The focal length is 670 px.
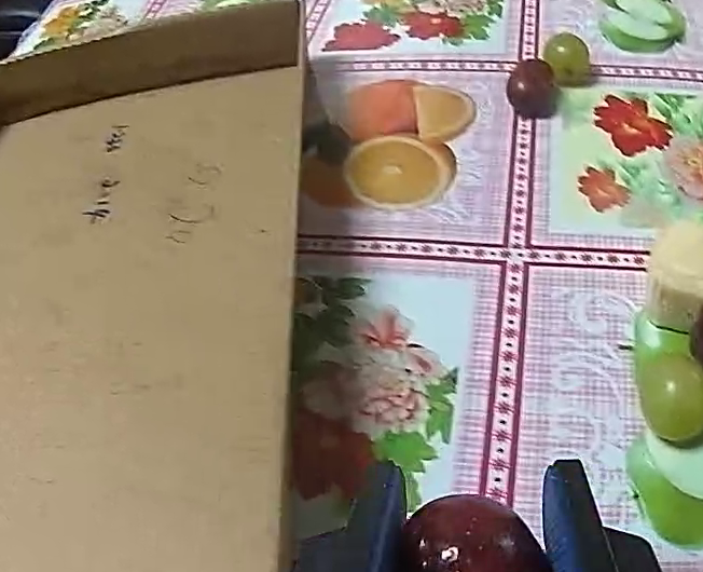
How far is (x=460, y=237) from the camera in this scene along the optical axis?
0.241 metres

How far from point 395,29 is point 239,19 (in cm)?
8.5

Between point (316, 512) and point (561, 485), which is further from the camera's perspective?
point (316, 512)

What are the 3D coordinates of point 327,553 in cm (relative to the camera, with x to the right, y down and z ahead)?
(-0.5, 4.0, 9.6)

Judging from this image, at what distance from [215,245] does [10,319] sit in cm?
9.3

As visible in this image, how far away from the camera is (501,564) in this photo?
0.315 feet

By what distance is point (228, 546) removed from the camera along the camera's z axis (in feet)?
0.578

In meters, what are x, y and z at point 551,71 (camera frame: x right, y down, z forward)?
(0.086, -0.096, 0.276)

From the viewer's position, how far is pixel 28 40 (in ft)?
1.425

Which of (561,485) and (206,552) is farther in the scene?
(206,552)

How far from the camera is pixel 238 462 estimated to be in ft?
0.634

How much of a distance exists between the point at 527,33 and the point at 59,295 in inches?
10.11

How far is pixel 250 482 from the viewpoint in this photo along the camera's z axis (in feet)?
0.618

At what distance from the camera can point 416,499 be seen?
0.180m

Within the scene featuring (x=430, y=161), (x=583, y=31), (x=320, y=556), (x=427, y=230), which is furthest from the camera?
(x=583, y=31)

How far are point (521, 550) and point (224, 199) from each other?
204 mm

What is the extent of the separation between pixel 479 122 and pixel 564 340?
0.118 meters

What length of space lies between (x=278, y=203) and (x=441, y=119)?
82 mm

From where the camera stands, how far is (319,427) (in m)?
0.201

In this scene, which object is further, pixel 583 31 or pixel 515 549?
pixel 583 31

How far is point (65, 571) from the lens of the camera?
0.583ft

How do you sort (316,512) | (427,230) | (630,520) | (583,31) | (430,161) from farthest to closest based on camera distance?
(583,31)
(430,161)
(427,230)
(316,512)
(630,520)

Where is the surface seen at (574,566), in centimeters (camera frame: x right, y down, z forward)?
(3.1, 4.0, 8.5)
